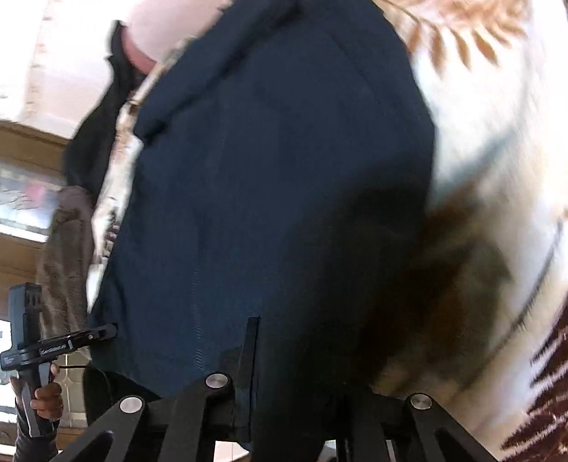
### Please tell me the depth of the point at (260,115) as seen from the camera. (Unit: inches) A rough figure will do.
Roughly 8in.

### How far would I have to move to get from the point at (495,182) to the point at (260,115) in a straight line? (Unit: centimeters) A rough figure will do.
Roughly 17cm.

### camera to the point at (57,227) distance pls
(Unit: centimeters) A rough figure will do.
Roughly 57cm.

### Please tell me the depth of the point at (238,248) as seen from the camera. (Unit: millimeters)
Roughly 186mm.

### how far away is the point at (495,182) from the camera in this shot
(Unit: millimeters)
Roughly 90mm.

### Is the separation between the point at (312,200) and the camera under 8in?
Yes.

